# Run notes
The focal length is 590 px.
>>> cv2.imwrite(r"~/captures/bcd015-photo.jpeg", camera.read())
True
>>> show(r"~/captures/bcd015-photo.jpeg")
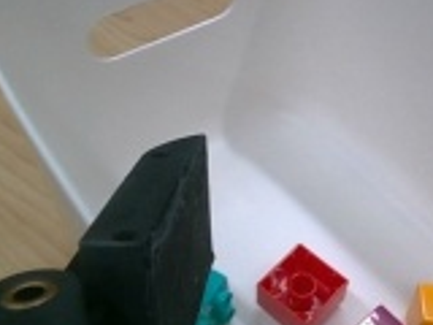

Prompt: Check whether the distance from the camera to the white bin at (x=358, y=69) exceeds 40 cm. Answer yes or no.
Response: no

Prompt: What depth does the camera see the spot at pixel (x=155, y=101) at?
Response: About 32.8 cm.

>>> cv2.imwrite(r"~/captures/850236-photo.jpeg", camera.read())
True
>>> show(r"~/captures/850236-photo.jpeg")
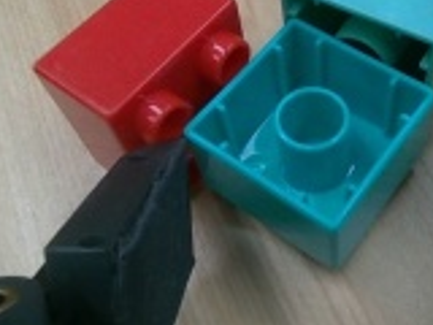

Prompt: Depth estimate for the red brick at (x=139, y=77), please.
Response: Depth: 9.8 cm.

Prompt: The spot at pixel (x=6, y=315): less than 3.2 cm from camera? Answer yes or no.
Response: no

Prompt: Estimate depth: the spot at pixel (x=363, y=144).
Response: 10.0 cm or so.

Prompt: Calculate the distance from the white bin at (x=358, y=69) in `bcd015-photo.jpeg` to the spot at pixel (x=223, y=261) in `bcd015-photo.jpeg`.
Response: About 12.7 cm apart.

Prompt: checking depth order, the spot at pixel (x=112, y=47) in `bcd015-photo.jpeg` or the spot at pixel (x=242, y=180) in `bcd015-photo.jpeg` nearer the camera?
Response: The spot at pixel (x=242, y=180) in `bcd015-photo.jpeg`, by the look of it.

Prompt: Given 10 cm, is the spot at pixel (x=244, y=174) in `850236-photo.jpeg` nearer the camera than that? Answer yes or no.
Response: yes

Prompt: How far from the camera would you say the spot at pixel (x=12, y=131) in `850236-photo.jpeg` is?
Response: About 13.6 cm from the camera.

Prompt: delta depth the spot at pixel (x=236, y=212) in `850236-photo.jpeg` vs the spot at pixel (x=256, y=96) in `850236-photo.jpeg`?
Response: The spot at pixel (x=236, y=212) in `850236-photo.jpeg` sits 2.4 cm further back.

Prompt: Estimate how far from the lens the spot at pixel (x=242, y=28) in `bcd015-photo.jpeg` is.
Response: Around 32.8 cm.

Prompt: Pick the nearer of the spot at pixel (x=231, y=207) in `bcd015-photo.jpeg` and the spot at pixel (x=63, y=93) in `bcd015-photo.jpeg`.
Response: the spot at pixel (x=63, y=93) in `bcd015-photo.jpeg`

